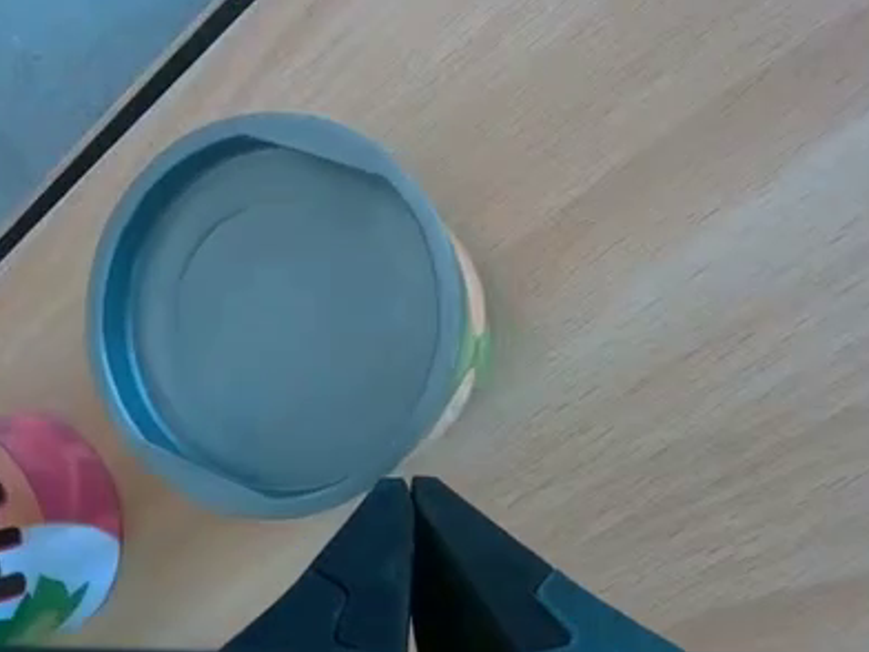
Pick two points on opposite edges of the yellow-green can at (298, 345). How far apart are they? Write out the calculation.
Real size ≈ 6.6 cm
Opposite edges: (148, 167), (400, 465)
Apparent size = √((400 - 148)² + (465 - 167)²) = 390 px
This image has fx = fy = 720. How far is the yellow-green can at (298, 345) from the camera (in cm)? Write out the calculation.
Depth = focal length × real size / apparent size = 720 × 6.6 / 390 = 12.2 cm
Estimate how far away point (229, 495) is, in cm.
12.0
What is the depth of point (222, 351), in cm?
12.6
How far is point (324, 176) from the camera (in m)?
0.12
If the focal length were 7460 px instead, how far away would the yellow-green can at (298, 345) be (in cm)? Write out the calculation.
Depth = focal length × real size / apparent size = 7460 × 6.6 / 390 = 126.2 cm
